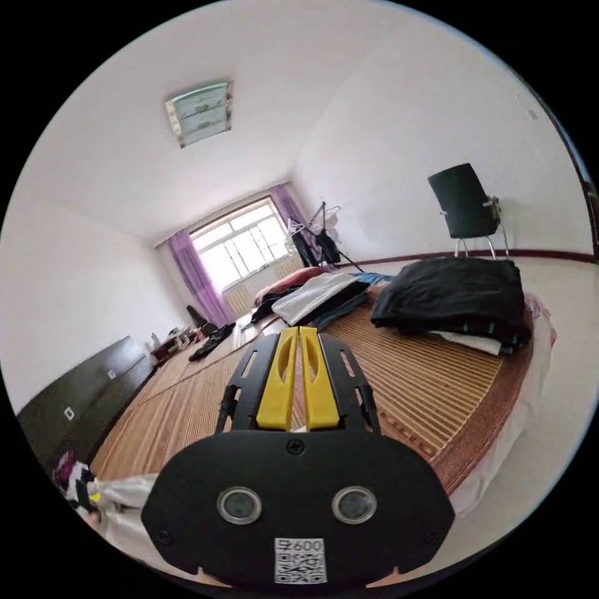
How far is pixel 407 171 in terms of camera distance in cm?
199.7

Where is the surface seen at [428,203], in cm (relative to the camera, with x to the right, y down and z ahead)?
(207.9, -166.1, 206.9)

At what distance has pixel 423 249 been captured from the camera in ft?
8.897

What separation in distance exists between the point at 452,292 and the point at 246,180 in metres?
5.105

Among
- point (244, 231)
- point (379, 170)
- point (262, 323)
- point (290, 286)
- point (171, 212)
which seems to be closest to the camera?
point (262, 323)

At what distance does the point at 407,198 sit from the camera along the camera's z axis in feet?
7.701

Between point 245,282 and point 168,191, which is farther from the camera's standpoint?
point 245,282

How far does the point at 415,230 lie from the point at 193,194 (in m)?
4.772

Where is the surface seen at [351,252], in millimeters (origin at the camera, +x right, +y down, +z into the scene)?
(1516, -1556, 4723)

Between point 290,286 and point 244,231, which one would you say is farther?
point 244,231

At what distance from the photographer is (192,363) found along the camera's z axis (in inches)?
56.74

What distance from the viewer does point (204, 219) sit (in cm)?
450.6

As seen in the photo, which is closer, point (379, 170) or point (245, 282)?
point (379, 170)

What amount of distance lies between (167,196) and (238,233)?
8.230ft

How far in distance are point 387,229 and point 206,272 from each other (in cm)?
475.6

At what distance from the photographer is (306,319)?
854 millimetres

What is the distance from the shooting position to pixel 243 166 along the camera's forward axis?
10.573ft

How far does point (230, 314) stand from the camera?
5046 millimetres

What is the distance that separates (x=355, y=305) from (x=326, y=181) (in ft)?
13.804

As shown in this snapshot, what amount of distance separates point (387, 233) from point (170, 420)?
4.231 metres

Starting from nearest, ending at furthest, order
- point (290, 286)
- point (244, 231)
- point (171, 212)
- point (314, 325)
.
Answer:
point (314, 325)
point (290, 286)
point (171, 212)
point (244, 231)

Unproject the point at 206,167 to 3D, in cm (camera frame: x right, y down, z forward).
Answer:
(-182.2, -277.8, 257.8)

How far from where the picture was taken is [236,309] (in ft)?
17.042
